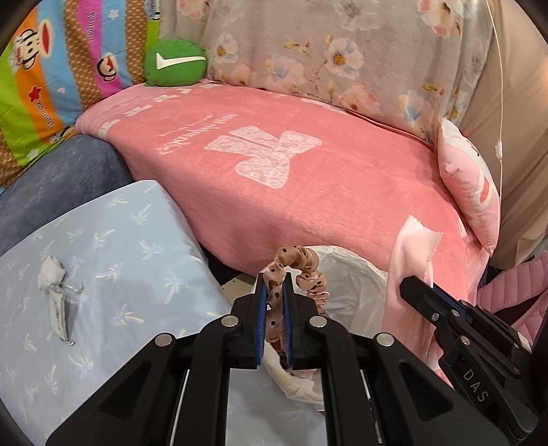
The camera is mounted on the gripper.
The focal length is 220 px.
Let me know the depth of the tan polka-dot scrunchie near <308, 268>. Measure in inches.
Approx. 5.4 inches.
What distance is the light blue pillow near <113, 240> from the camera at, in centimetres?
Approx. 31.7 centimetres.
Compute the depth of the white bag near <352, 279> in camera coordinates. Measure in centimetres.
Approx. 37.4 centimetres.
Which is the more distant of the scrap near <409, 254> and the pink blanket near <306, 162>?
The pink blanket.
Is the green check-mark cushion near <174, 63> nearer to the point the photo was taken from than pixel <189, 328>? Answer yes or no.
No.
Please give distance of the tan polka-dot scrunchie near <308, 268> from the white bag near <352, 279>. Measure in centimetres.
Approx. 27.7 centimetres.
